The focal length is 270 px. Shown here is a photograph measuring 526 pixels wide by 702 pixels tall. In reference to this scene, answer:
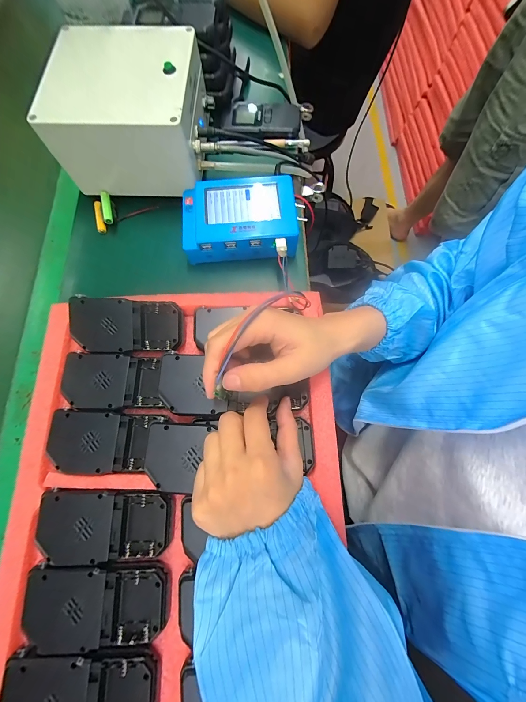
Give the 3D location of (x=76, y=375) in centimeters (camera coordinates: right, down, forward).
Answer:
(-19.3, 2.6, 28.2)

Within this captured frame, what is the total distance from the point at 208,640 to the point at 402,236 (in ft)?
4.58

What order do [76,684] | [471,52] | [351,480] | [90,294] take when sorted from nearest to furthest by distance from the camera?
[76,684]
[90,294]
[351,480]
[471,52]

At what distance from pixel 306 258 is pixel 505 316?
219mm

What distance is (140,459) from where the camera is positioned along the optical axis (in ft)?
0.89

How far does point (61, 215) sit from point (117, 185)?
3.77 inches

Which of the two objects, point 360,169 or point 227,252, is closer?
point 227,252

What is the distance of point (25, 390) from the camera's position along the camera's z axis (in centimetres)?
30.9

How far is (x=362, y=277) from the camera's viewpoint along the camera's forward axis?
75.1cm

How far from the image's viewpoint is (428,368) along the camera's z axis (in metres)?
0.26

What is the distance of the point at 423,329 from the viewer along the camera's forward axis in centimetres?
29.0

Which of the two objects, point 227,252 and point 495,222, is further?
point 227,252

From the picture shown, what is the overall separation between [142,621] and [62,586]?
2.88 inches

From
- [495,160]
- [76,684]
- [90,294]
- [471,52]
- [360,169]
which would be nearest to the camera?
[76,684]

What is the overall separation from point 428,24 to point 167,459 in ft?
5.97

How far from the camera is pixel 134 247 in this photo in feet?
1.18

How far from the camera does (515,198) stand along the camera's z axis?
0.23m

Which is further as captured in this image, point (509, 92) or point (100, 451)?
point (509, 92)

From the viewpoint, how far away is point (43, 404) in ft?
0.91

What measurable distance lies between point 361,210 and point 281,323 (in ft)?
2.65

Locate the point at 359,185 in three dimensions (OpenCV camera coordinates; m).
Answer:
(0.481, -0.827, 1.364)

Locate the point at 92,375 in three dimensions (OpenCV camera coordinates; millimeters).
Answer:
(-176, 25, 282)

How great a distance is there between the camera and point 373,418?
29.7cm
